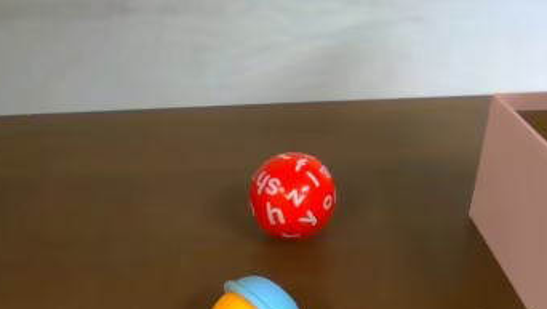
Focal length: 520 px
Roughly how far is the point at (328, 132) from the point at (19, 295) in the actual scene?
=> 13.6 in
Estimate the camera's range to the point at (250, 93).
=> 25.2 in
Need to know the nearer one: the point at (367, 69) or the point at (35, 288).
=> The point at (35, 288)
